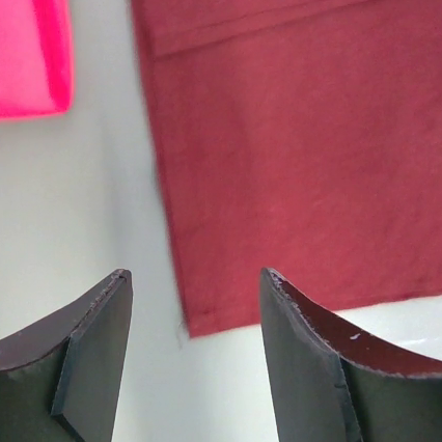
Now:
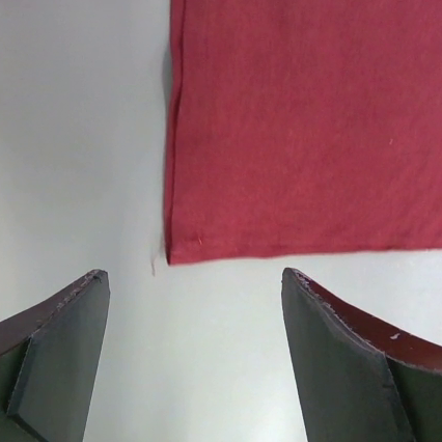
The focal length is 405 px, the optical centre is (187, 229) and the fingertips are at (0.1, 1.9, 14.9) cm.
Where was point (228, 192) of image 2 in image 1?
[230, 268]
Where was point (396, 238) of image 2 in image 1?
[414, 284]
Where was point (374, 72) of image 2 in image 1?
[335, 141]
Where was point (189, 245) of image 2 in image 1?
[204, 319]
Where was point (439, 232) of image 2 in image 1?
out of view
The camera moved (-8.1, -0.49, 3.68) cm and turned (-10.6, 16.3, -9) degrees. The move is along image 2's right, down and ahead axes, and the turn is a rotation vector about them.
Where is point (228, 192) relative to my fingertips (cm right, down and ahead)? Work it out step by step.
Same point in image 1: (230, 268)
Lens distortion: small
Without the rotation = (230, 268) rotated by (10.6, -16.3, 9) degrees = (113, 190)
Parallax in x = 113 − 228 = -115 px
Pixels from centre = 113 − 187 = -74 px
Depth = (focal length × move right − pixels from centre × move ahead) ÷ parallax = (405 × (-8.1) − (-74) × 3.68) ÷ (-115) = (-3280.5 − (-272.32)) ÷ (-115) = -3008.18 ÷ (-115) = 26.2 cm
Right of the camera = (x − centre x) × depth ÷ focal length = (228 − 187) × 26.2 ÷ 405 = 2.7 cm
Down from the camera = (y − centre y) × depth ÷ focal length = (192 − 229) × 26.2 ÷ 405 = -2.4 cm
From the fingertips = (right, down, depth) − fingertips = (2.7, -2.4, 26.2) − (0.1, 1.9, 14.9) = (2.6, -4.3, 11.3) cm
Would closing now pinch that exact spot? no
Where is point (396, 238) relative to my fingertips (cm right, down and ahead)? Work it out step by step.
Same point in image 1: (414, 284)
Lens distortion: small
Without the rotation = (414, 284) rotated by (10.6, -16.3, 9) degrees = (274, 229)
Parallax in x = 274 − 396 = -122 px
Pixels from centre = 274 − 187 = 87 px
Depth = (focal length × move right − pixels from centre × move ahead) ÷ parallax = (405 × (-8.1) − 87 × 3.68) ÷ (-122) = (-3280.5 − 320.16) ÷ (-122) = -3600.66 ÷ (-122) = 29.5 cm
Right of the camera ≈ 15.5 cm
Down from the camera ≈ 0.6 cm
From the fingertips = (right, down, depth) − fingertips = (15.5, 0.6, 29.5) − (0.1, 1.9, 14.9) = (15.4, -1.3, 14.6) cm
Would closing now pinch that exact spot? no
